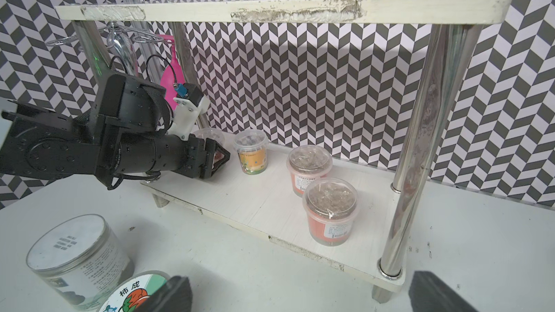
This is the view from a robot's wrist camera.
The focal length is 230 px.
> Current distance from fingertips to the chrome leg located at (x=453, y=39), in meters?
0.171 m
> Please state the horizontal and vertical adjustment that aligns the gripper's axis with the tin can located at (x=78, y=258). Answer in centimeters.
Left by 27.1 cm / down by 15.9 cm
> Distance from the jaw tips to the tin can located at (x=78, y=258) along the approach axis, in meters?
0.140 m
